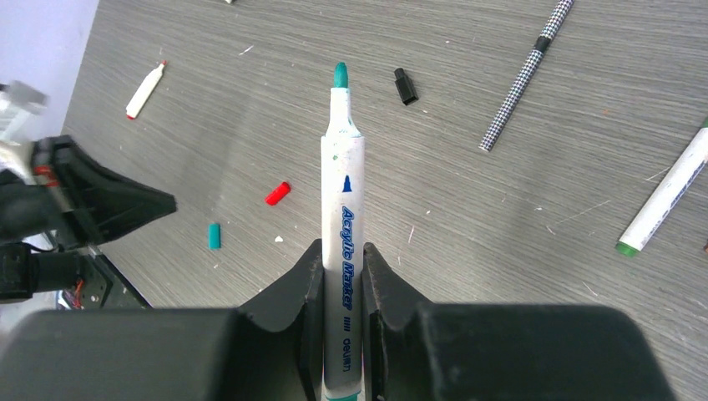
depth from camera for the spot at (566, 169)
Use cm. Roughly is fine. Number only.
27

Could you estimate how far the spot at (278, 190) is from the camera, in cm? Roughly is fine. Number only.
39

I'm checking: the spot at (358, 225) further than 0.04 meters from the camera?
yes

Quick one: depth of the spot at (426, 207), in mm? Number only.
318

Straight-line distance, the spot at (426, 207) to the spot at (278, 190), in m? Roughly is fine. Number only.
0.16

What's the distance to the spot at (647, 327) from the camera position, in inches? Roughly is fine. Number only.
9

